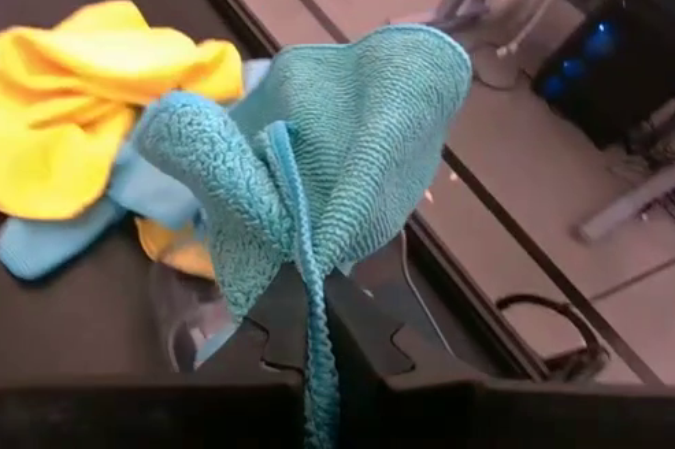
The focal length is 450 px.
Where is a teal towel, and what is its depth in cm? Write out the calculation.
Location: (304, 167)
Opposite edges: (138, 148), (385, 242)
Size in pixels = sqrt((385 - 138)^2 + (242 - 148)^2) = 264 px
Real size ≈ 7.6 cm
Depth = focal length * real size / size in pixels = 450 * 7.6 / 264 = 13.0 cm
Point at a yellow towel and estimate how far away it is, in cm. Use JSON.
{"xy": [58, 84], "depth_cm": 37.3}
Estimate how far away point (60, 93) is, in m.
0.38
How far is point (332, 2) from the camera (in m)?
2.16
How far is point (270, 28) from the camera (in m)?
1.94
